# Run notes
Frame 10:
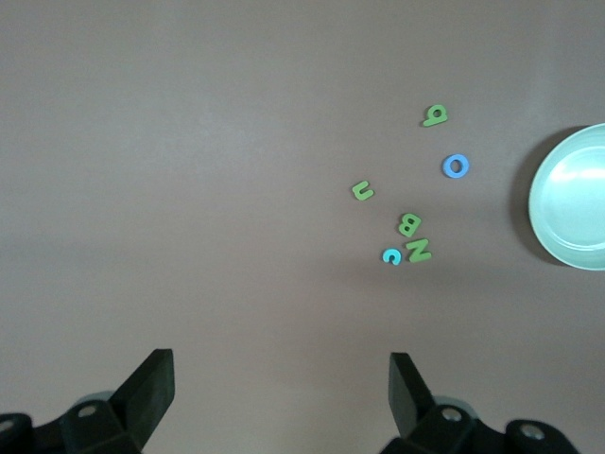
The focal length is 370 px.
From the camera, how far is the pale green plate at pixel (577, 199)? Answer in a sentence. The pale green plate at pixel (577, 199) appears at a camera distance of 51.1 cm.
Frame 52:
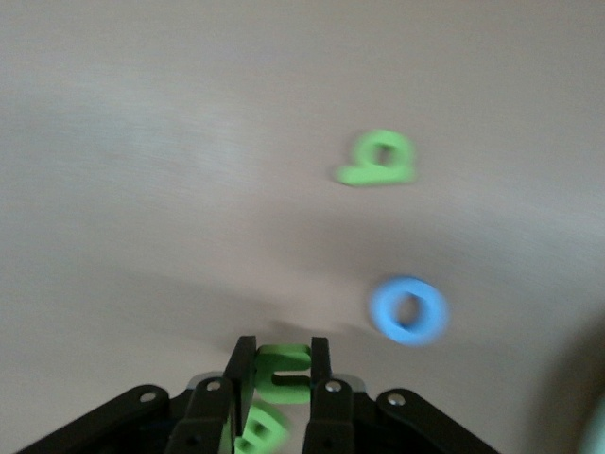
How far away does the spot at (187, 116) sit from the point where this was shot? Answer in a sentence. Relative to the camera, the spot at (187, 116) sits at a depth of 17.1 cm.
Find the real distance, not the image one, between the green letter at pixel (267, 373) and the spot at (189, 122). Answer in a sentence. The estimated distance from the spot at (189, 122) to the green letter at pixel (267, 373) is 11.7 cm.
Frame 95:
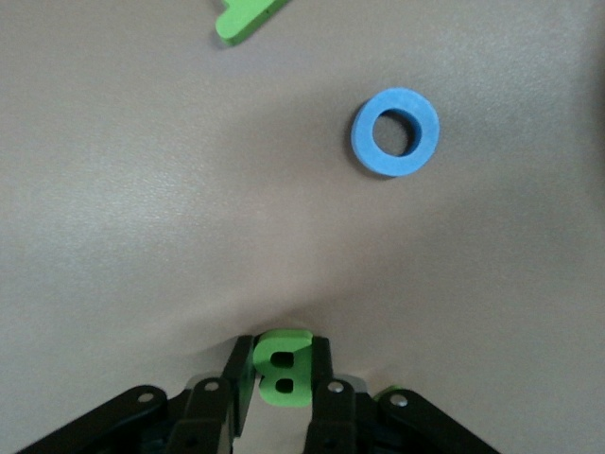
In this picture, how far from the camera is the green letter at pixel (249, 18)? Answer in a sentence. The green letter at pixel (249, 18) sits 13.0 cm from the camera.
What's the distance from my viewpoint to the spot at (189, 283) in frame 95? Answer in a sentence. The distance between the lens and the spot at (189, 283) in frame 95 is 15.3 cm.
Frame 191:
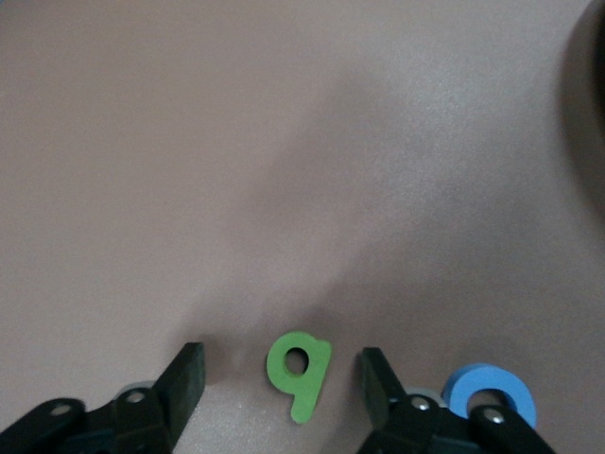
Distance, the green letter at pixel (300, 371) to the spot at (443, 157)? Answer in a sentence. In the real scene, the green letter at pixel (300, 371) and the spot at (443, 157) are separated by 11.2 cm, point to point.
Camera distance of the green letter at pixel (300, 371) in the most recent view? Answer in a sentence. From the lens, the green letter at pixel (300, 371) in the most recent view is about 15.4 cm away.
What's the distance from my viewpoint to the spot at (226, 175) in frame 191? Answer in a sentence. Looking through the camera, the spot at (226, 175) in frame 191 is about 16.9 cm away.
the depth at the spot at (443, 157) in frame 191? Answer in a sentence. The distance from the camera to the spot at (443, 157) in frame 191 is 16.3 cm.
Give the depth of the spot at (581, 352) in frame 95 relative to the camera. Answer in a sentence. The spot at (581, 352) in frame 95 lies at roughly 16.5 cm from the camera.
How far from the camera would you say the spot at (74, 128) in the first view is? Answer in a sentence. The distance from the camera to the spot at (74, 128) in the first view is 52.5 cm.
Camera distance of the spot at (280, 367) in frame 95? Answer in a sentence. The camera sees the spot at (280, 367) in frame 95 at a depth of 15.0 cm.
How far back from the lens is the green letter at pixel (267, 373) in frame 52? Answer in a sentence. The distance between the lens and the green letter at pixel (267, 373) in frame 52 is 14.5 cm.
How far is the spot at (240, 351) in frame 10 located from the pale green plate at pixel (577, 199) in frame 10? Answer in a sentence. A straight line from the spot at (240, 351) in frame 10 to the pale green plate at pixel (577, 199) in frame 10 would be 54.1 cm long.
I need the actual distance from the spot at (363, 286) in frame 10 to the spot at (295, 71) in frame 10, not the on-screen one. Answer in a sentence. A string stretched from the spot at (363, 286) in frame 10 to the spot at (295, 71) in frame 10 would measure 32.1 cm.
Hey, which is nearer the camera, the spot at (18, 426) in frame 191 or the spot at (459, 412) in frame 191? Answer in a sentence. Of the spot at (459, 412) in frame 191 and the spot at (18, 426) in frame 191, the one nearer the lens is the spot at (18, 426) in frame 191.
